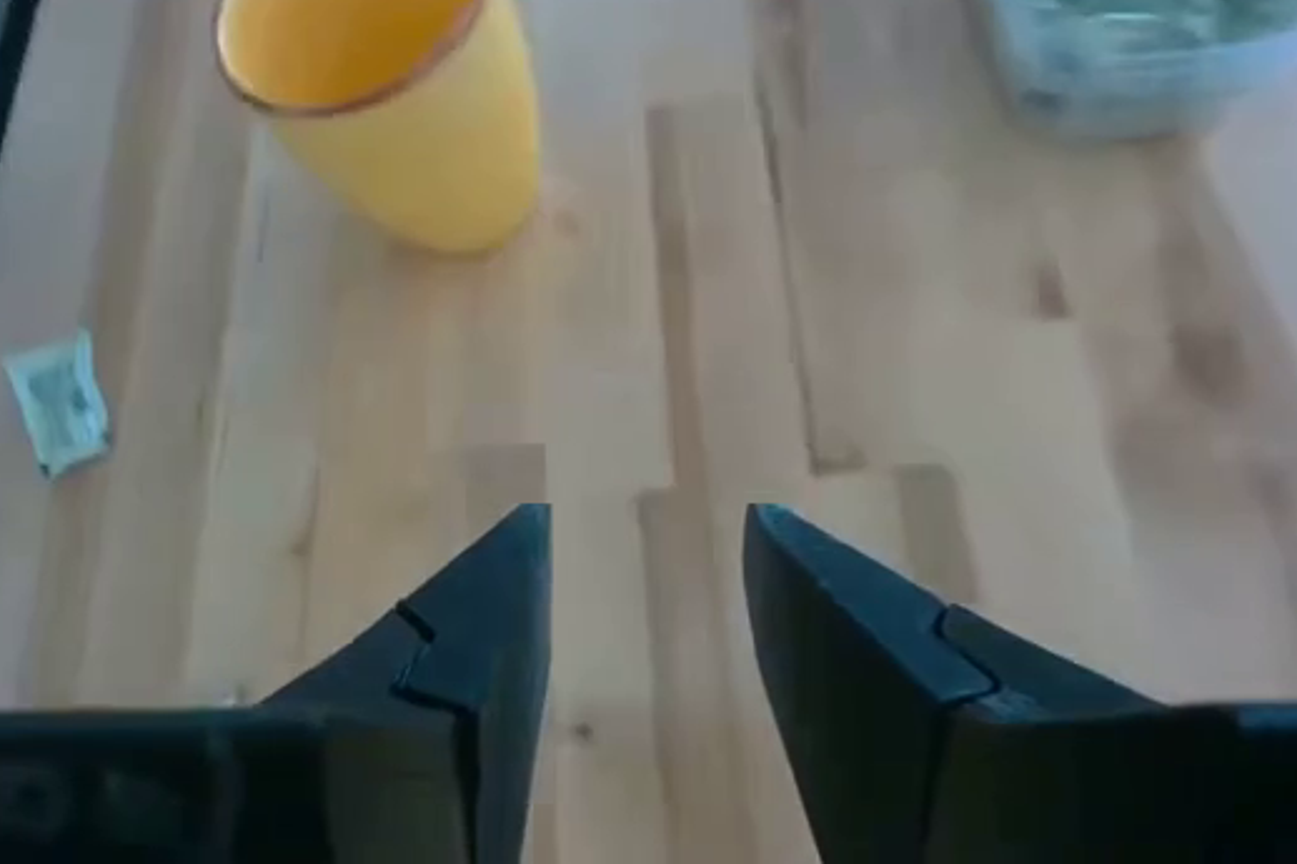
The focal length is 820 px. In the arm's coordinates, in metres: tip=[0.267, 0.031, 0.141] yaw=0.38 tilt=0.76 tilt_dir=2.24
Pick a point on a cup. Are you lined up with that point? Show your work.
Cup: at (374, 48)
Going straight down, the gripper lands at: (756, 643)
Error right in the image ≈ -0.104 m
Error up in the image ≈ 0.185 m
Image right, in the arm's axes = (cos(yaw), sin(yaw)) = (cos(0.38), sin(0.38)) = (0.929, 0.371)
Image up, in the arm's axes = (-sin(yaw), cos(yaw)) = (-0.371, 0.929)
Move = error right * image right + error up * image up = -0.104 * (0.929, 0.371) + 0.185 * (-0.371, 0.929) = (-0.165, 0.133) m
New position = tip + move = (0.267, 0.031) + (-0.165, 0.133) = (0.102, 0.164) m
Length of the move = sqrt((-0.165)^2 + 0.133^2) = 0.212 m
Lined up (within 0.02 m)? 0.212 >= 0.02, so no
